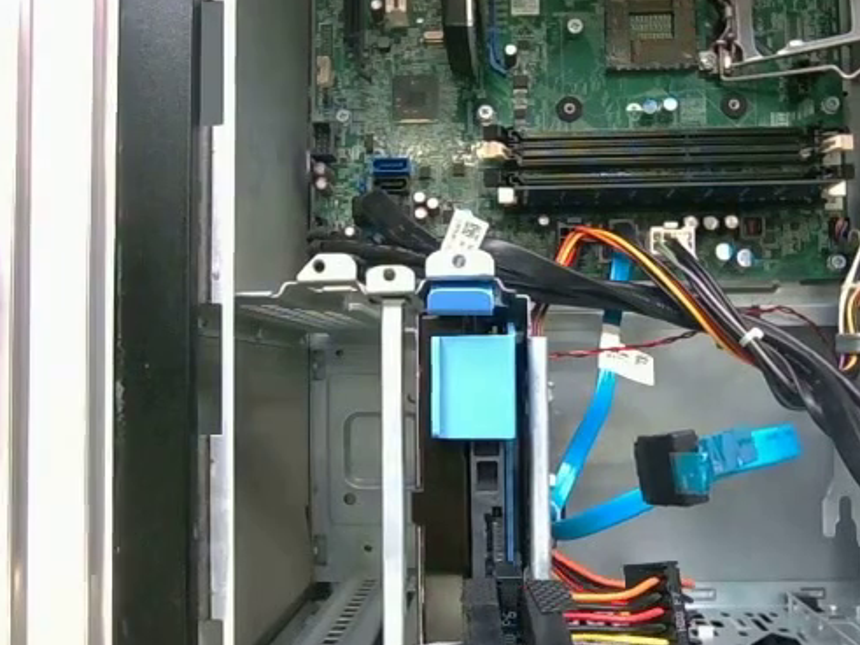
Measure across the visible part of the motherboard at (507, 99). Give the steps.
Physical size ~ 24.4 cm
Endpoints: (312, 99), (845, 99)
Size in pixels = 845 - 312 = 533 px
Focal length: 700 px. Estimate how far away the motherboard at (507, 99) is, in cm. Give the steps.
Distance = focal length * physical size / size in pixels = 700 * 24.4 / 533 = 32.0 cm
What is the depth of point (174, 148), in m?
0.165
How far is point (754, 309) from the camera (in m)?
0.314
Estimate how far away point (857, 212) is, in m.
0.316
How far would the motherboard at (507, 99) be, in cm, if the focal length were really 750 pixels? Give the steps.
Distance = focal length * physical size / size in pixels = 750 * 24.4 / 533 = 34.3 cm
